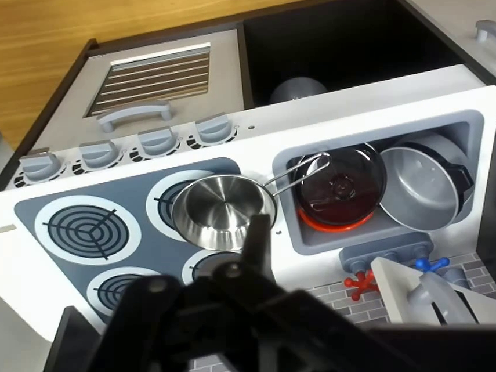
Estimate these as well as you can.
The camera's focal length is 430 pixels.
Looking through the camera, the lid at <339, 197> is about 0.545 m away.
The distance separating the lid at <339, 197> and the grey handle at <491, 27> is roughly 0.294 m.
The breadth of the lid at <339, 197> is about 0.120 m.
